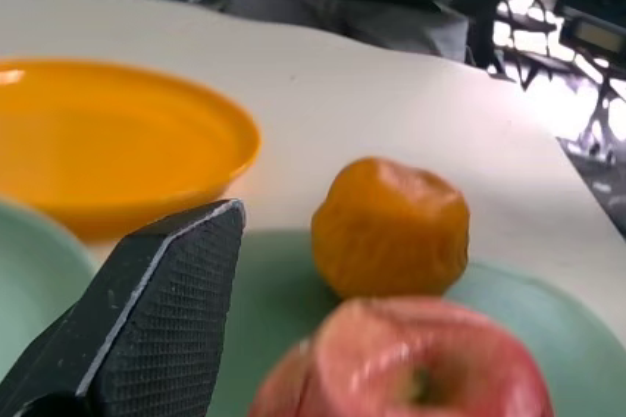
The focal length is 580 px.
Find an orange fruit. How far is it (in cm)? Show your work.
Position in the image: (391, 222)
Edges: (312, 227), (468, 227)
Apparent size = 468 − 312 = 156 px
True size ≈ 6.6 cm
Depth = focal length × true size / apparent size = 580 × 6.6 / 156 = 24.5 cm
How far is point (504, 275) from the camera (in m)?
0.301
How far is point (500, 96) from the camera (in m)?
0.801
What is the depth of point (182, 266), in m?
0.076
